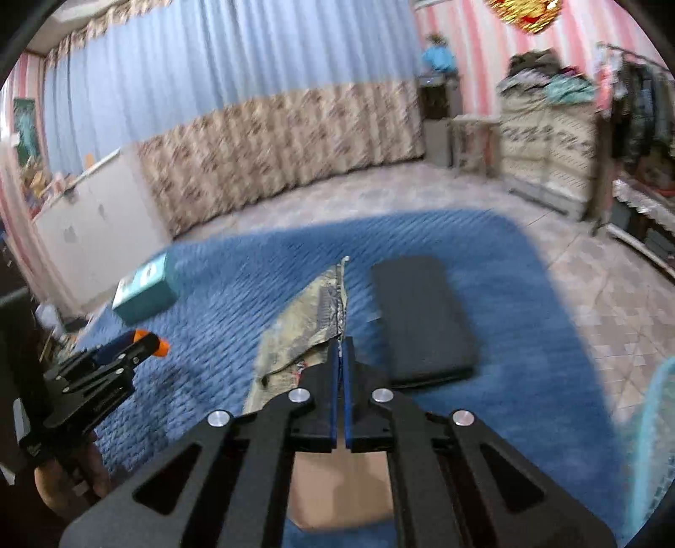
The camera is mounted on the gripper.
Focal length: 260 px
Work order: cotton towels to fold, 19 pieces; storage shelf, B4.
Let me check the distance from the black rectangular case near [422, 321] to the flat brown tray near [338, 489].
roughly 0.147 m
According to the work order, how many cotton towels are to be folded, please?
The work order lists 19 pieces.
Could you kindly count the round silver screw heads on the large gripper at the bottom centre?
Four screw heads.
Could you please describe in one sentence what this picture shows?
A black gripper holds a patterned cloth above a blue-covered surface with a few items on it, in a room with curtains, a tiled floor and hanging clothes.
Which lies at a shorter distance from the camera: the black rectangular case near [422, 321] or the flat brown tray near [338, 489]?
the flat brown tray
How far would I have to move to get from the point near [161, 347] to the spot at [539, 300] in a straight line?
roughly 0.369 m
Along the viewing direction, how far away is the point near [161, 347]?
roughly 0.195 m
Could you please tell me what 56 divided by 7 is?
It is 8.
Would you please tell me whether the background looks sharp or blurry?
The background looks rather blurry.
